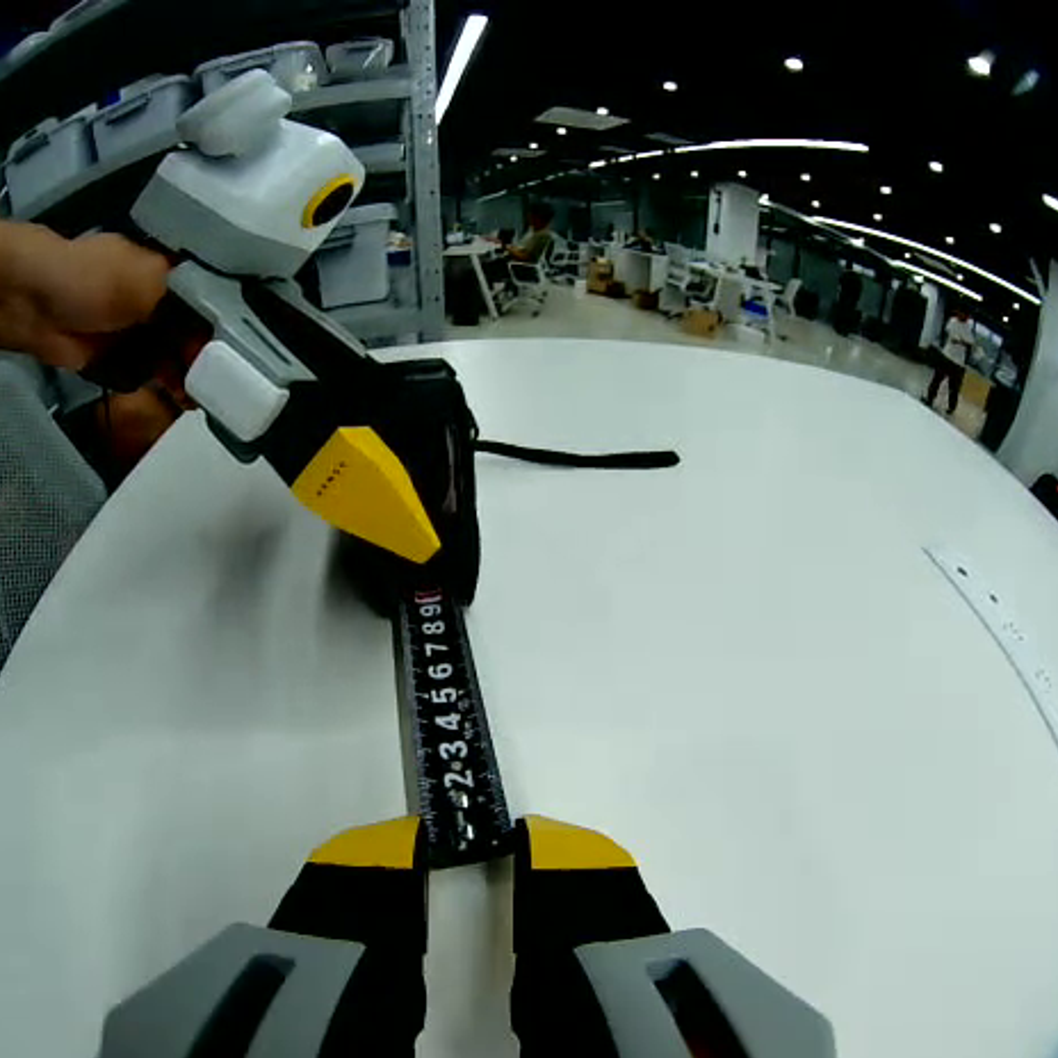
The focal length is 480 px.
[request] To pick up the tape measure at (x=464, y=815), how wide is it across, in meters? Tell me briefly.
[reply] The real width of the tape measure at (x=464, y=815) is roughly 0.022 meters.
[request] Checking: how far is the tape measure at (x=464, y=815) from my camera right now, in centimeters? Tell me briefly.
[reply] Seen from the camera, the tape measure at (x=464, y=815) lies at a depth of 11.3 centimeters.
